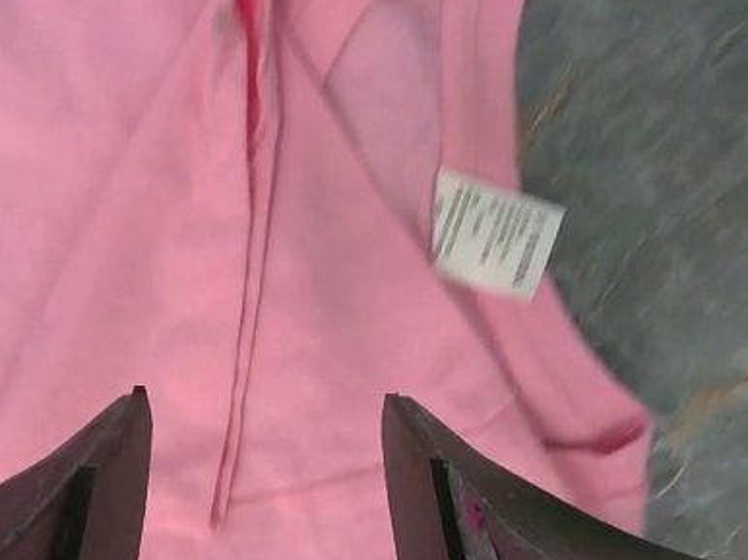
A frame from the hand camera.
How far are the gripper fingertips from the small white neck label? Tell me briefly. Roughly 119 mm.
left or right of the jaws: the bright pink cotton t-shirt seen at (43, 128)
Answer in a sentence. I'd say left.
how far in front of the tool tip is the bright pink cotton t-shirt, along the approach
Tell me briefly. Close to 128 mm.
